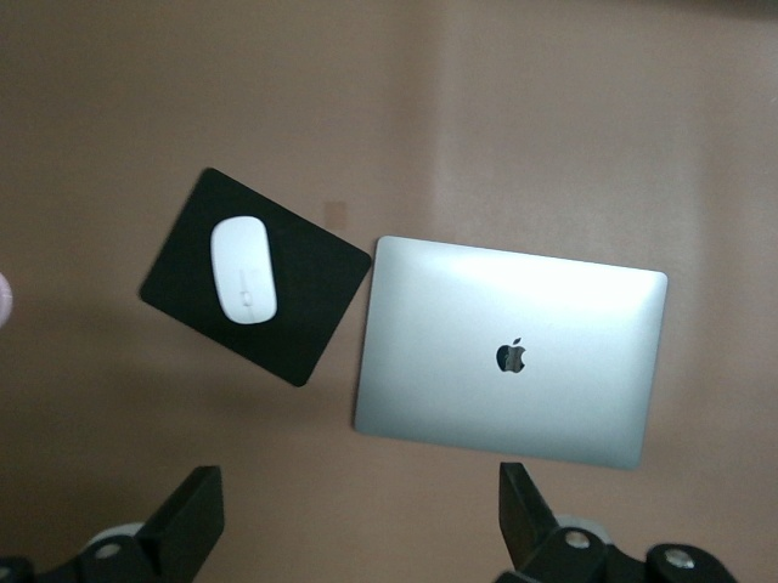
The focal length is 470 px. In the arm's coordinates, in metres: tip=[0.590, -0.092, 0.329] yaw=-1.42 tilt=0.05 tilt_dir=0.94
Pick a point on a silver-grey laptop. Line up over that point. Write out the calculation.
Silver-grey laptop: pixel (511, 351)
Going straight down, the gripper lands at: (394, 339)
Gap right in the image ≈ 0.121 m
Gap up in the image ≈ -0.015 m
Image right, in the arm's axes = (cos(yaw), sin(yaw)) = (cos(-1.42), sin(-1.42)) = (0.150, -0.989)
Image up, in the arm's axes = (-sin(yaw), cos(yaw)) = (0.989, 0.150)
Move = gap right · image right + gap up · image up = 0.121 · (0.150, -0.989) + (-0.015) · (0.989, 0.150) = (0.003, -0.122) m
Goal = tip + move = (0.590, -0.092) + (0.003, -0.122) = (0.593, -0.214) m
Distance to move = √(0.003² + (-0.122)²) = 0.122 m
Already lined up (within 0.02 m)? 0.122 ≥ 0.02, so no
